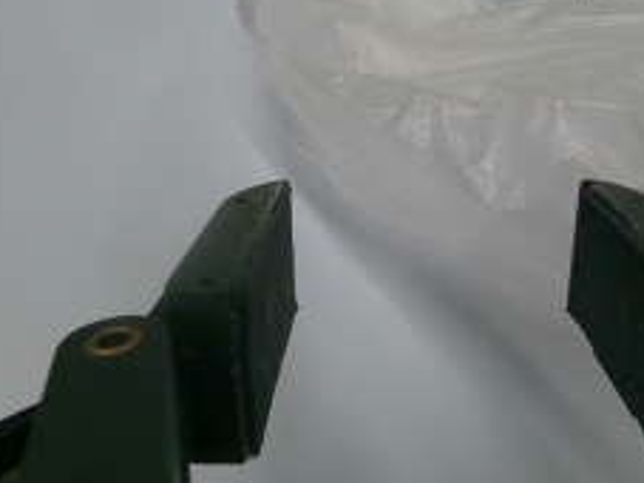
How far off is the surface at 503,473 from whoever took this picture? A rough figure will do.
13 centimeters
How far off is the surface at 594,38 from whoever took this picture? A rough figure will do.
17 centimeters
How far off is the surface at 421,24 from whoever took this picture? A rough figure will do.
19 centimeters
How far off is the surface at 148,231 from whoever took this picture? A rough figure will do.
20 centimeters
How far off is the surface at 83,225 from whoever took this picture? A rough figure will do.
21 centimeters
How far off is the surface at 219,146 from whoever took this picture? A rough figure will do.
20 centimeters
